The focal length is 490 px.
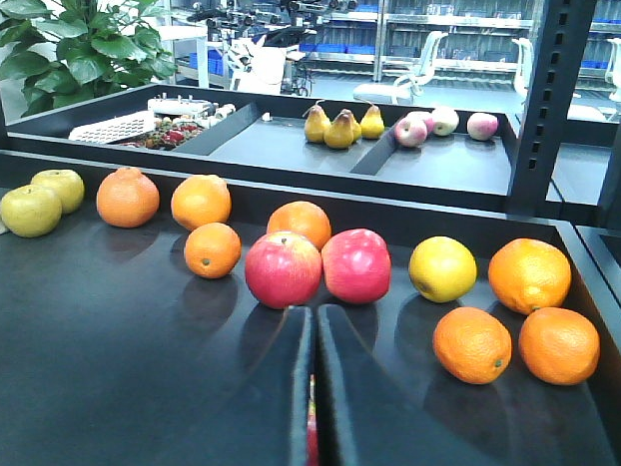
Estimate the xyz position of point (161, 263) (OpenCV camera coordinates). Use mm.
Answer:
(-211, 44, 714)

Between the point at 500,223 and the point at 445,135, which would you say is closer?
the point at 500,223

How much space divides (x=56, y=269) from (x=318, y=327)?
2.219 ft

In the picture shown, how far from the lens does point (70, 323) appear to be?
57.7 centimetres

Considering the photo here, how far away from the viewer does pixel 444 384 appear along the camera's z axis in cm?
50.8

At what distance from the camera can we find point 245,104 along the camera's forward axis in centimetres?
159.5

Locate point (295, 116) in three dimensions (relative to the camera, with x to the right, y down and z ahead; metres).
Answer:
(-0.047, -0.371, 1.572)

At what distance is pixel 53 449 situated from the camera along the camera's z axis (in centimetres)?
41.9

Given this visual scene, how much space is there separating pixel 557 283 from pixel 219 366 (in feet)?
1.298

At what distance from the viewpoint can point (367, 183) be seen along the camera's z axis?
0.874 metres

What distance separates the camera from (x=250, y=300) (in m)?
0.633

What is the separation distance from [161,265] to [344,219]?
29.0cm

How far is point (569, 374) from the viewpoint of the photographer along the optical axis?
0.485 m

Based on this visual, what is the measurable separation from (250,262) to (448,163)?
76.1 cm

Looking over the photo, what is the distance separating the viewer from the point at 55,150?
3.341 feet

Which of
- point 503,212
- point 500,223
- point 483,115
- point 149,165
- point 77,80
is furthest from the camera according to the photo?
point 77,80

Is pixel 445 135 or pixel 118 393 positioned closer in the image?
pixel 118 393

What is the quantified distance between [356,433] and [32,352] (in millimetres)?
554

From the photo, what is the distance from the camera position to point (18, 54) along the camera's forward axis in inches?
85.21

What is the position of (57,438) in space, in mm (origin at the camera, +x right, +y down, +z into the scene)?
(-211, 172, 429)

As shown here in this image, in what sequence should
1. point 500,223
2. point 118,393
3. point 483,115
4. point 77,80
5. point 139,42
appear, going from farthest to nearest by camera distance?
point 139,42 → point 77,80 → point 483,115 → point 500,223 → point 118,393

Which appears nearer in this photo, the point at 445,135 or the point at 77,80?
the point at 445,135

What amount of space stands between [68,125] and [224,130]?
0.395 metres
